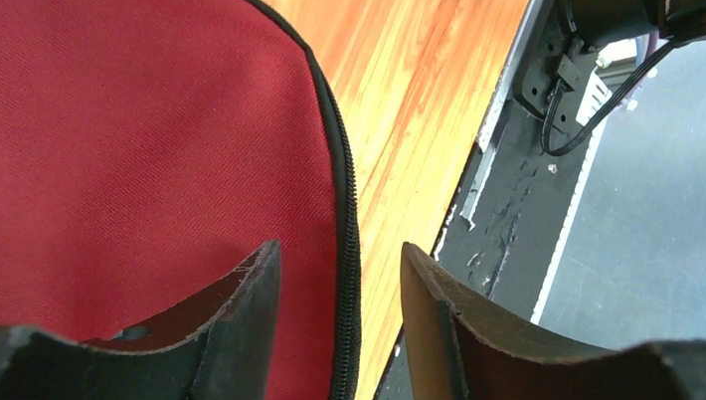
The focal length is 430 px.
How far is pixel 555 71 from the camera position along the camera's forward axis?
1.105 feet

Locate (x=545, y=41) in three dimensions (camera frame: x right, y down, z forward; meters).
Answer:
(0.149, -0.123, 0.334)

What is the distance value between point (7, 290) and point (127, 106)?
9.3cm

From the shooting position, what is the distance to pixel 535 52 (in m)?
0.331

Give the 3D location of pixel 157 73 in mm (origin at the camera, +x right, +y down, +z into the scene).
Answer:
(-90, -58, 194)

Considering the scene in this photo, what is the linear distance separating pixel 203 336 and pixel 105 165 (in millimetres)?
150

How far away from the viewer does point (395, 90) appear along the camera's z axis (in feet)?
0.921

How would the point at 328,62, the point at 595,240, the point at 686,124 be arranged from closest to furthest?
the point at 328,62
the point at 595,240
the point at 686,124

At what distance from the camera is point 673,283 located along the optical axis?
1.548 feet

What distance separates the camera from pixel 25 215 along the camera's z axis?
17.8 cm

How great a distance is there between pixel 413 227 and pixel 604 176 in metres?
0.220

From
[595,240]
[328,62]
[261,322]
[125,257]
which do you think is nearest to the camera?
[261,322]

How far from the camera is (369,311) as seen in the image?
27.9 centimetres

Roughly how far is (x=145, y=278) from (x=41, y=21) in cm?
11.9

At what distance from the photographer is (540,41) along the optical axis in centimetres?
33.2

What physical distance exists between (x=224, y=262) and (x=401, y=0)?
7.88 inches

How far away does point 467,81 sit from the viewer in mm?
312

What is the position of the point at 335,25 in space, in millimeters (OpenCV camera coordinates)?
(-11, -105, 257)

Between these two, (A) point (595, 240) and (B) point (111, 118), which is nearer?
(B) point (111, 118)

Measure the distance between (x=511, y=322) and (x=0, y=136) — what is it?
8.07 inches

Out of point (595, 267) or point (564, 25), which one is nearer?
point (564, 25)

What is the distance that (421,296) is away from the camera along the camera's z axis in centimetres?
10.8
